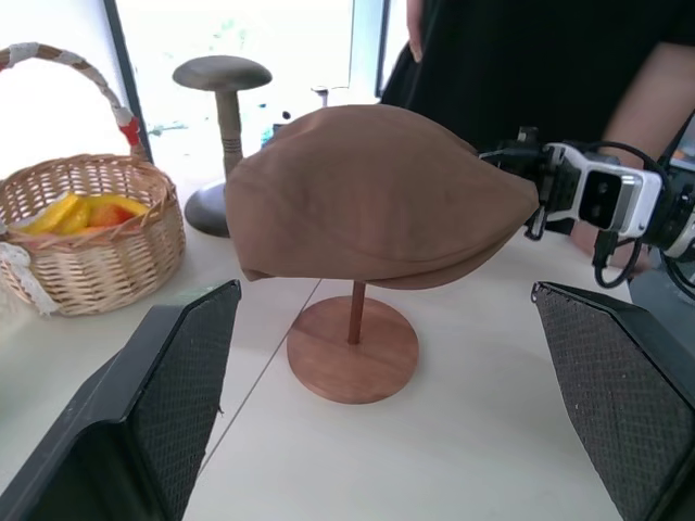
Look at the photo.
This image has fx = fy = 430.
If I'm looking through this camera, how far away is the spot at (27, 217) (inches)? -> 18.6in
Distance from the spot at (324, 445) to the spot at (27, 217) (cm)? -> 41.1cm
